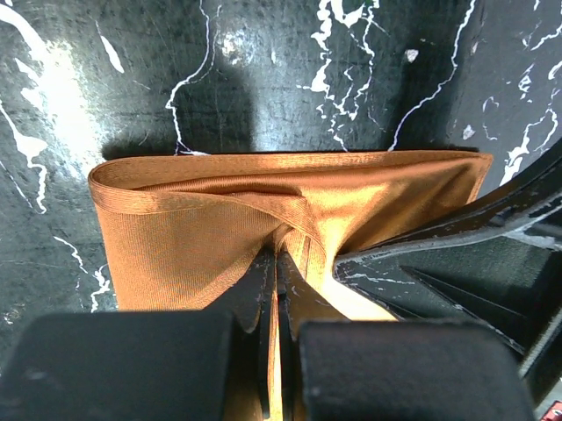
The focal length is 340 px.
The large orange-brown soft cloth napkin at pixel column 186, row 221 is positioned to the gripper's left.
